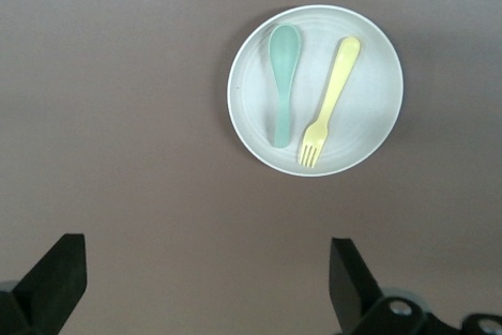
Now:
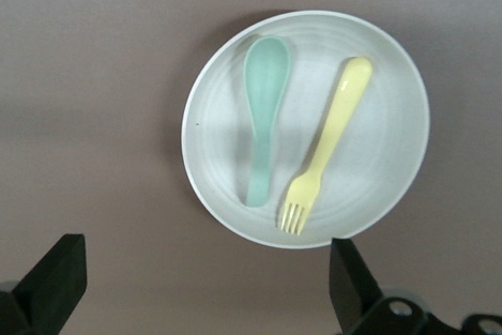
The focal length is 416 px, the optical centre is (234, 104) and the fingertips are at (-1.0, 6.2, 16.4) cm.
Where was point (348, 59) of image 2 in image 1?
[342, 38]
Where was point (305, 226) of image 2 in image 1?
[317, 162]
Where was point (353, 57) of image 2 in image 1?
[346, 37]
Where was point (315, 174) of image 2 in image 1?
[323, 123]
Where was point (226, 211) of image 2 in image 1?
[261, 151]
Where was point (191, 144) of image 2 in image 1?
[234, 102]
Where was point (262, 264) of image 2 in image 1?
[289, 191]
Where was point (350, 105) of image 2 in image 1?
[346, 71]
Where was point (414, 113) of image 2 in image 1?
[393, 77]
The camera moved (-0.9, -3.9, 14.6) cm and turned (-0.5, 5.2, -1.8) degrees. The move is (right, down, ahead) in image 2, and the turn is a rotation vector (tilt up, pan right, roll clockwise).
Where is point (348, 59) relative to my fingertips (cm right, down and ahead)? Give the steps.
Same point in image 1: (342, 38)
Lens distortion: small
Without the rotation = (342, 38) rotated by (0.5, -5.2, 1.8) degrees = (305, 38)
Parallax in x = 305 - 348 = -43 px
Pixels from centre = 305 - 234 = 71 px
Depth = (focal length × move right - pixels from centre × move ahead) / parallax = (416 × (-0.9) - 71 × 14.6) / (-43) = (-374.4 - 1036.6) / (-43) = -1411 / (-43) = 32.8 cm
Right of the camera = (x - centre x) × depth / focal length = (348 - 234) × 32.8 / 416 = 9.0 cm
Down from the camera = (y - centre y) × depth / focal length = (59 - 104) × 32.8 / 416 = -3.5 cm
From the fingertips = (right, down, depth) - fingertips = (9.0, -3.5, 32.8) - (-1.0, 6.2, 16.4) = (10.0, -9.7, 16.4) cm
Would the fingertips close on that exact spot? no
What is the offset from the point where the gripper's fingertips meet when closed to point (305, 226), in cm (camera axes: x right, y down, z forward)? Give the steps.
Same point in image 1: (317, 162)
Lens distortion: small
Without the rotation = (317, 162) rotated by (0.5, -5.2, 1.8) degrees = (276, 159)
Parallax in y = 159 - 226 = -67 px
Pixels from centre = 159 - 104 = 55 px
Depth = (focal length × move down - pixels from centre × move ahead) / parallax = (416 × (-3.9) - 55 × 14.6) / (-67) = (-1622.4 - 803) / (-67) = -2425.4 / (-67) = 36.2 cm
Right of the camera = (x - centre x) × depth / focal length = (305 - 234) × 36.2 / 416 = 6.2 cm
Down from the camera = (y - centre y) × depth / focal length = (226 - 104) × 36.2 / 416 = 10.6 cm
From the fingertips = (right, down, depth) - fingertips = (6.2, 10.6, 36.2) - (-1.0, 6.2, 16.4) = (7.2, 4.4, 19.8) cm
Would the fingertips close on that exact spot? no
